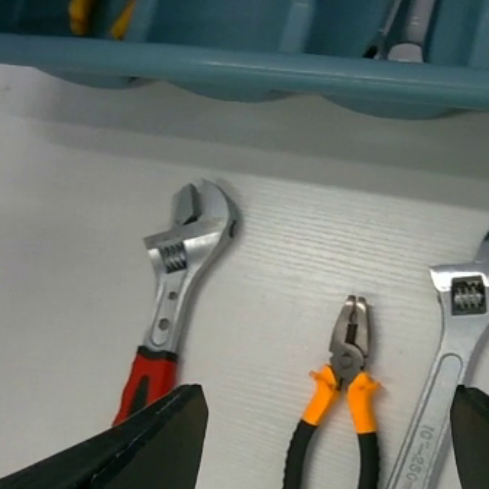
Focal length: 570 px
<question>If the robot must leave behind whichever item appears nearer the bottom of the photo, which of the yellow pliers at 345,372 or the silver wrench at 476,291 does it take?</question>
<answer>the silver wrench</answer>
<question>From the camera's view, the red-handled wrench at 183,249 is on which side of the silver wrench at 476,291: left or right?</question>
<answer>left</answer>
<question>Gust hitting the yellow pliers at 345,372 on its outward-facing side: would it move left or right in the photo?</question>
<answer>left</answer>
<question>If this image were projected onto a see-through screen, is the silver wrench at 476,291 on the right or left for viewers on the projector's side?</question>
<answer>right</answer>
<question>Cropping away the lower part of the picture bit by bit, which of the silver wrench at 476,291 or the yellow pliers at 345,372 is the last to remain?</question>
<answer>the silver wrench</answer>
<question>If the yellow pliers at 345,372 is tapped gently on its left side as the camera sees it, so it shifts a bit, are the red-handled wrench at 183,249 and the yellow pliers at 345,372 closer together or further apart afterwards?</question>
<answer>further apart</answer>
